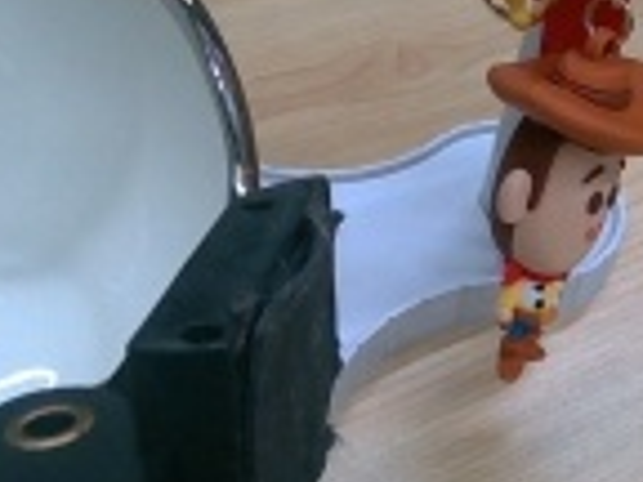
* **the spot at [542, 194] depth (from camera):** 179 millimeters
* **the spot at [82, 29] observed depth:** 202 millimeters
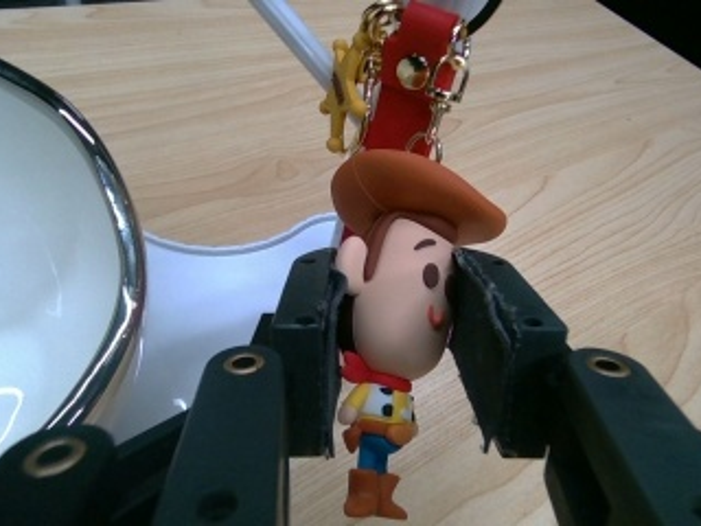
* **the spot at [636, 82] depth (from camera):** 388 millimeters
* **the spot at [299, 443] observed depth:** 80 millimeters
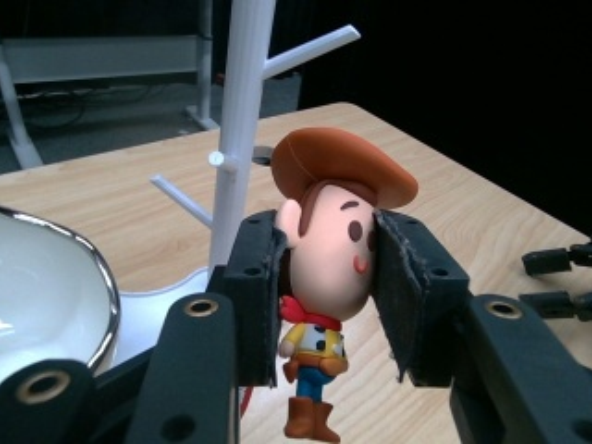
* **the spot at [315, 52] depth (from camera):** 194 millimeters
* **the spot at [50, 382] observed depth:** 55 millimeters
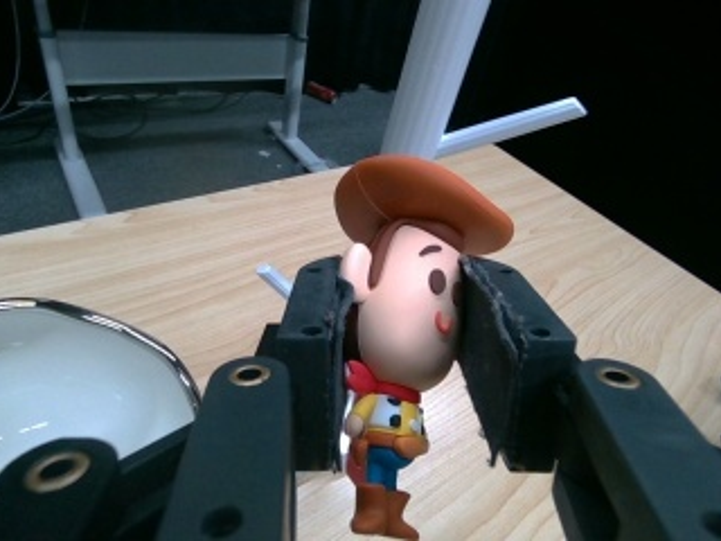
* **the spot at [643, 352] depth (from camera):** 404 millimeters
* **the spot at [32, 204] observed depth:** 1340 millimeters
